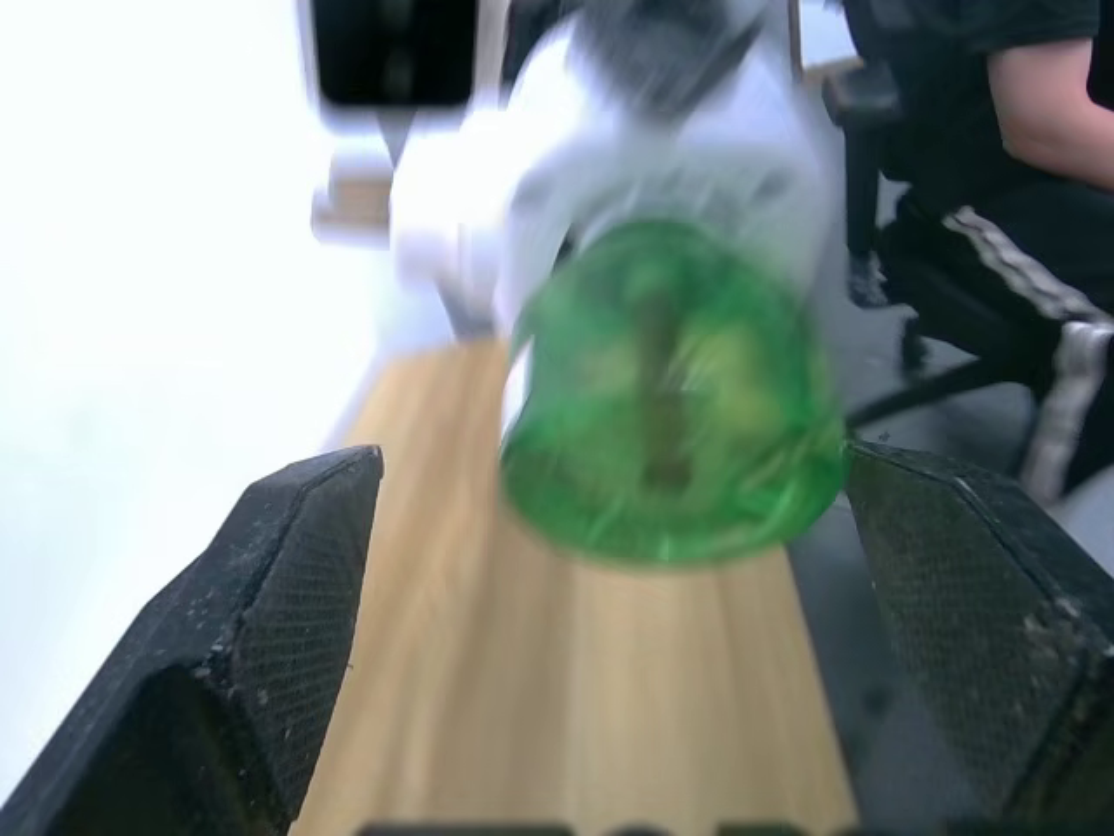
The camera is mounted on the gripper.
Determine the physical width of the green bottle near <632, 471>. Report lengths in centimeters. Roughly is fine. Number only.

5

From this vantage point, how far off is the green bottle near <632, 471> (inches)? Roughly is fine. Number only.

4

